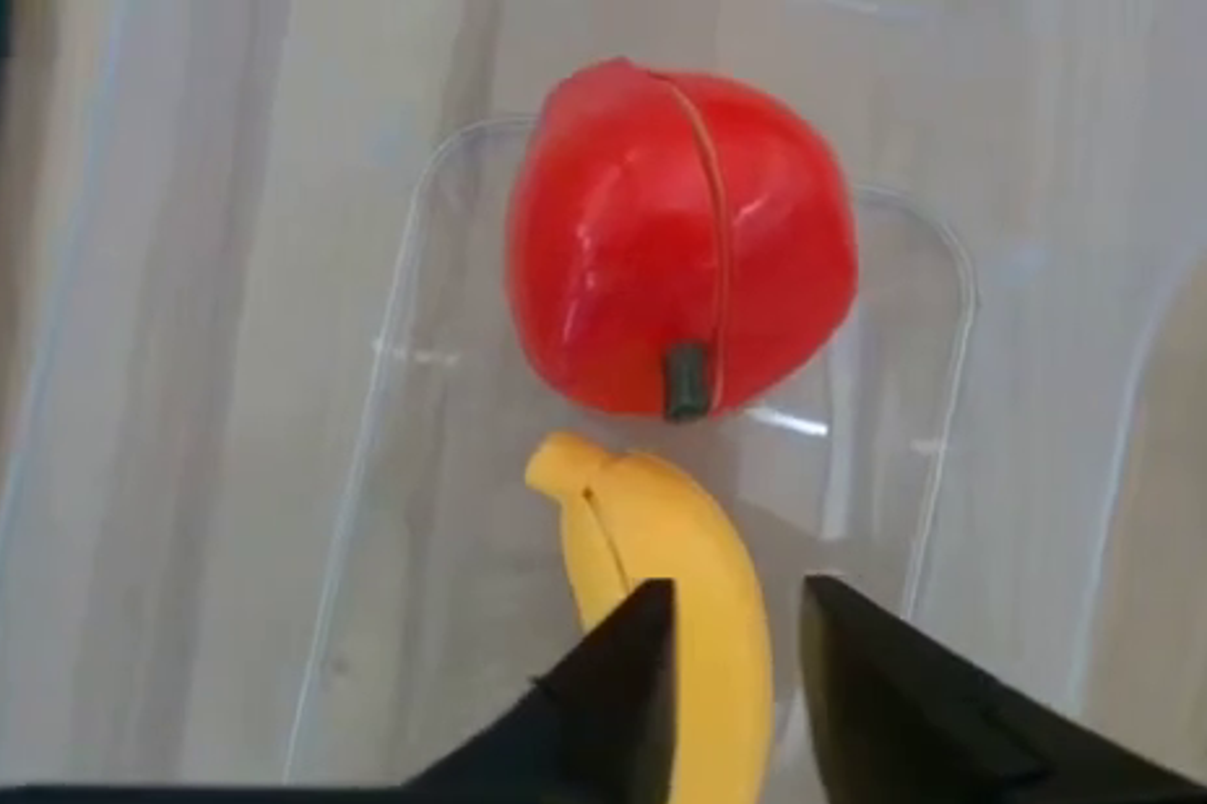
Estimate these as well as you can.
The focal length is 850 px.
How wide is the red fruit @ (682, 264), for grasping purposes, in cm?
5.4 centimeters.
